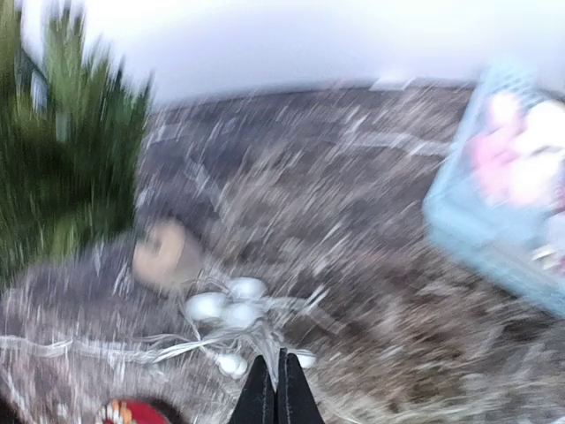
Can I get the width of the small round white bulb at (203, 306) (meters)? 0.032 m
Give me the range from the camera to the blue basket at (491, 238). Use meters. 0.288 m
